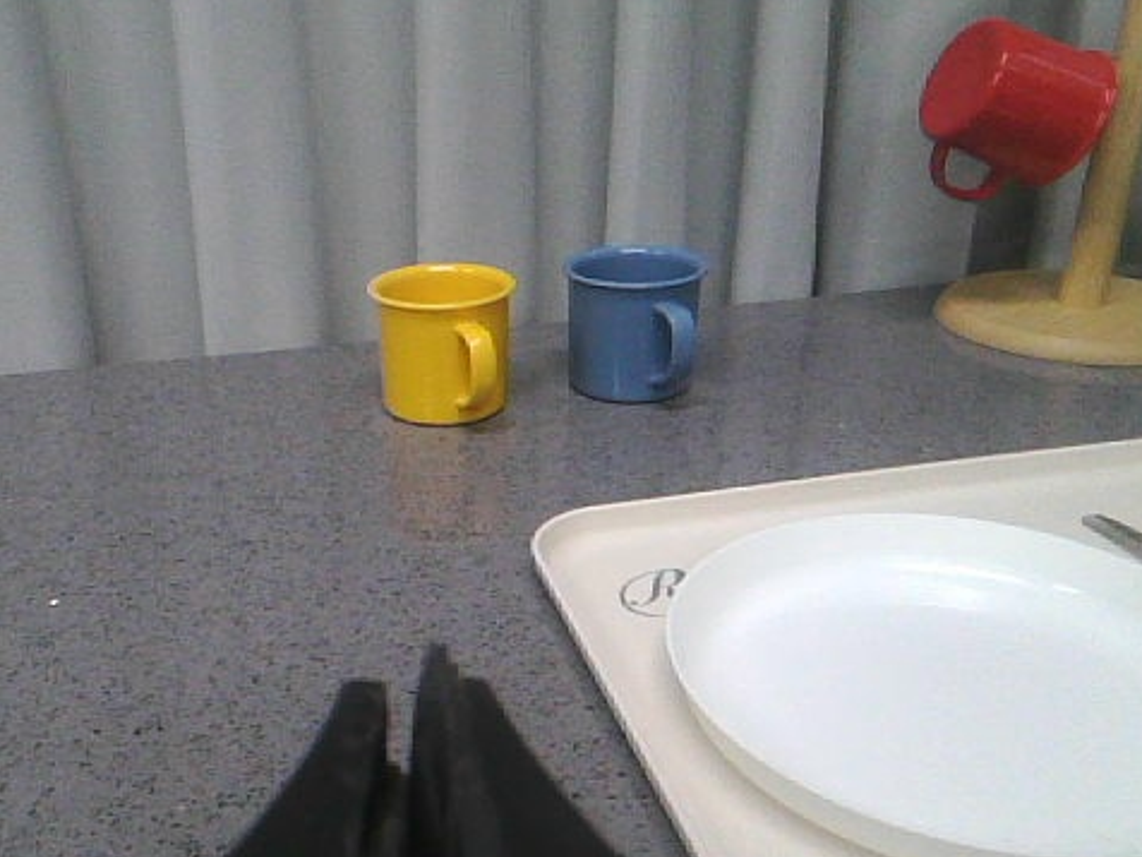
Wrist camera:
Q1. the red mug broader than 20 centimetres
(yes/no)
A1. no

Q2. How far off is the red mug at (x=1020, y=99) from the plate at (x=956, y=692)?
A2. 38.1 centimetres

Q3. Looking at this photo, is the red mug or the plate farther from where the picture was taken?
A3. the red mug

